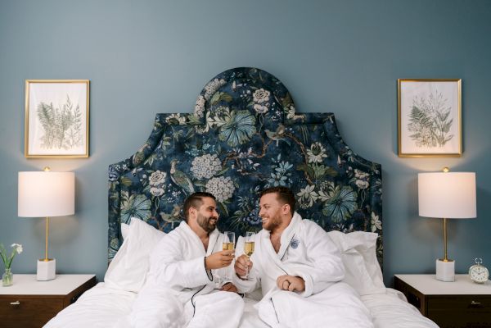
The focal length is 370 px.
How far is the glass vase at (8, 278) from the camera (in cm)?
241.0
